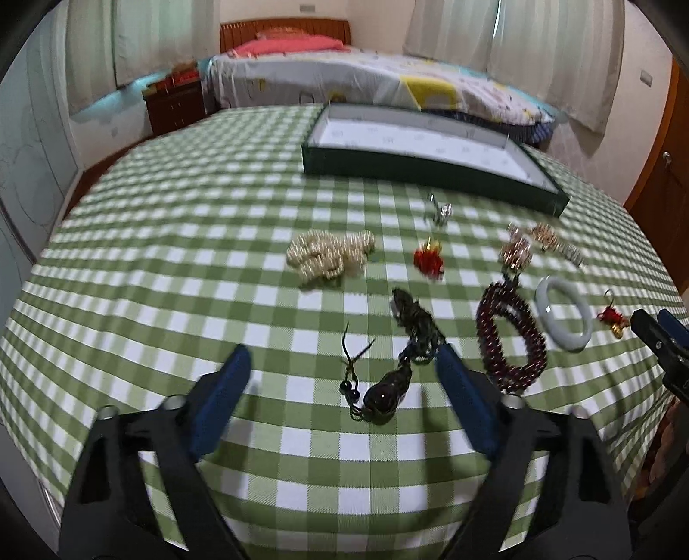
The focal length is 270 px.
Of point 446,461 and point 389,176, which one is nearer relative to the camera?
point 446,461

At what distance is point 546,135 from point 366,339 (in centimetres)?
173.3

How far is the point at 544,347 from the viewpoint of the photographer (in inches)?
5.42

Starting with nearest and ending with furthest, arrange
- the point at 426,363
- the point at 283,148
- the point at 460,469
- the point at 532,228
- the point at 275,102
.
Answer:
1. the point at 460,469
2. the point at 426,363
3. the point at 532,228
4. the point at 283,148
5. the point at 275,102

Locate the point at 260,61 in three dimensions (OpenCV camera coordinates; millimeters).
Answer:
(-413, -1047, 920)

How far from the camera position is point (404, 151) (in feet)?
1.036

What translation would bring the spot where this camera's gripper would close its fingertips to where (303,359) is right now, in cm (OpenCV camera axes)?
(-2.2, 1.0, 0.9)

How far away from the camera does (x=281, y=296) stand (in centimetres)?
16.5

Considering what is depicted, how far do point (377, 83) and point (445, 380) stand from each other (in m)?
0.682

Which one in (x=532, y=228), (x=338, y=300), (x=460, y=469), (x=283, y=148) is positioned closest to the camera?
(x=460, y=469)

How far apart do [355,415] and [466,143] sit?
432 mm

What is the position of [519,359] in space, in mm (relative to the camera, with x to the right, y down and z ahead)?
(115, 54, 142)

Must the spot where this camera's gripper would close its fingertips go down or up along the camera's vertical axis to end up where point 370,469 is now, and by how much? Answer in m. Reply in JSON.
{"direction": "down", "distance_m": 0.057}

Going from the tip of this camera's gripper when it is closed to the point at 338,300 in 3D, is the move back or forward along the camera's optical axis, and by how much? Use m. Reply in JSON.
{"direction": "forward", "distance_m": 0.035}

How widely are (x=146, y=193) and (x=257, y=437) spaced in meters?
0.300

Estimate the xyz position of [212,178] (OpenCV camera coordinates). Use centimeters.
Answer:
(-14.8, -11.1, 25.6)

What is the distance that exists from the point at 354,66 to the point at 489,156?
48.1cm

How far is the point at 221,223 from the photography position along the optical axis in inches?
8.15

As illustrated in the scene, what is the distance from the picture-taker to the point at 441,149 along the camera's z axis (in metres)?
0.335

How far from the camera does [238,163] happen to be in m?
0.277

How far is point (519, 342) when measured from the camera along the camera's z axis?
150 mm

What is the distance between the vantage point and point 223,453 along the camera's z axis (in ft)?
0.329

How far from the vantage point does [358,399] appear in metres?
0.126

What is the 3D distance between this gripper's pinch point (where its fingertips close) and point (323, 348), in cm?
1.9

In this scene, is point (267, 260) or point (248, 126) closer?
point (267, 260)

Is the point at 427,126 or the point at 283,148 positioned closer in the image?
the point at 283,148

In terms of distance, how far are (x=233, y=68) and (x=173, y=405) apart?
1.816 m
